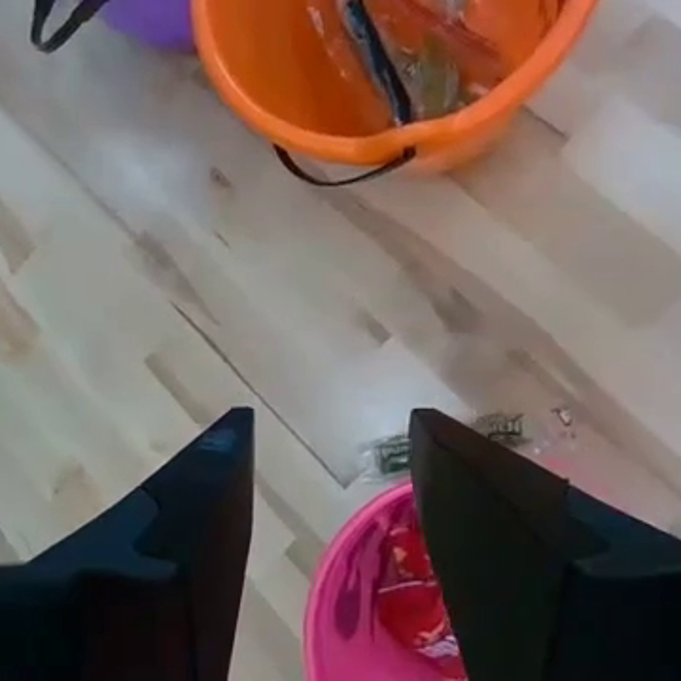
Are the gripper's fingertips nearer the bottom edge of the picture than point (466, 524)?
No
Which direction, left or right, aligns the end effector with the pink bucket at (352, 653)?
Right
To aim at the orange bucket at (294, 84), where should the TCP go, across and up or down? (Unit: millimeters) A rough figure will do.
8 mm left, 66 mm up
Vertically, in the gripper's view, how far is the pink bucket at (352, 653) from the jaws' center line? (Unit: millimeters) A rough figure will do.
178 mm down
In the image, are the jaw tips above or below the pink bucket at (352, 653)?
Above
